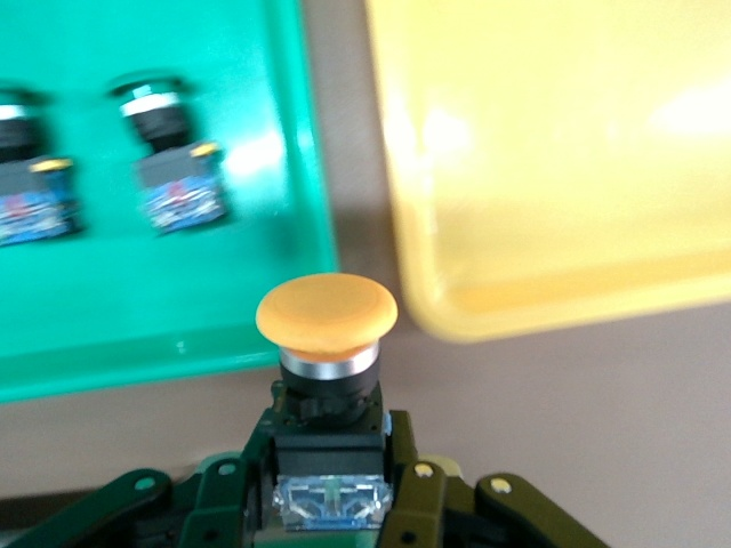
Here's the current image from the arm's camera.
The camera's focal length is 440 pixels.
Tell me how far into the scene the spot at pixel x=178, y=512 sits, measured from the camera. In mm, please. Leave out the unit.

107

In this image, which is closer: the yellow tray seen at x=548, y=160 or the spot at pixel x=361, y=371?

spot at pixel x=361, y=371

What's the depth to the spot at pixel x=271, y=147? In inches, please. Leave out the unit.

10

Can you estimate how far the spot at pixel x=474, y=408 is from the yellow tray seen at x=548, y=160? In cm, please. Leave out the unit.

16

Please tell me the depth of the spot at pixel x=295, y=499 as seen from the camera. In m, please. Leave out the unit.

0.14

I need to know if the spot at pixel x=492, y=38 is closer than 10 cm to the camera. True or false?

false

